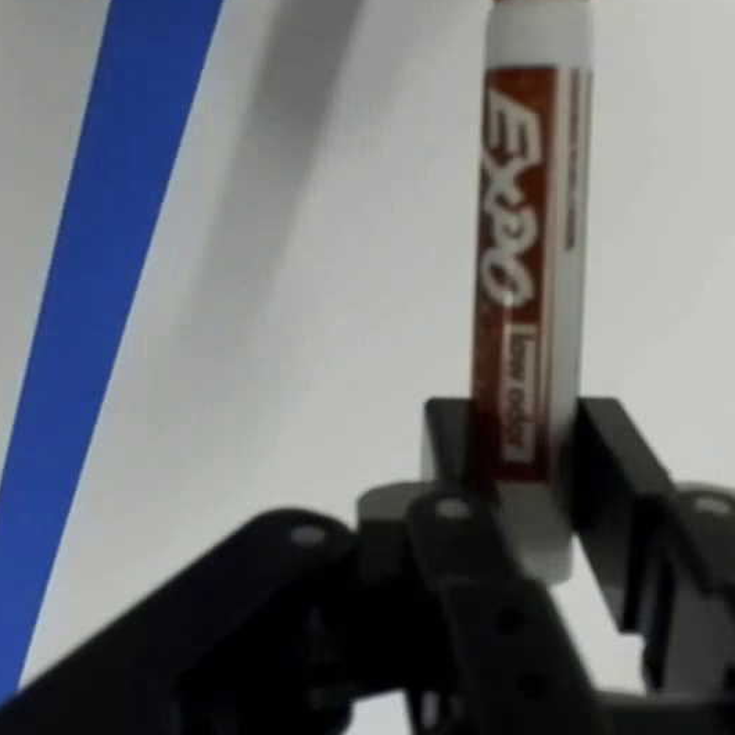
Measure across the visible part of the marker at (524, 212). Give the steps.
Actual size ≈ 1.5 cm
Opposite edges: (480, 211), (584, 214)
Apparent size = √((584 - 480)² + (214 - 211)²) = 104 px
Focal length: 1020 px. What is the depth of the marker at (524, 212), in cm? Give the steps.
Depth = focal length · actual size / apparent size = 1020 · 1.5 / 104 = 14.7 cm
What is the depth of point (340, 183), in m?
0.259
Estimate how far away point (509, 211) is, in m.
0.153
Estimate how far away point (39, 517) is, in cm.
34.0
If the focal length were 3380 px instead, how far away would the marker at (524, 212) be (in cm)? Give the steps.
Depth = focal length · actual size / apparent size = 3380 · 1.5 / 104 = 48.8 cm
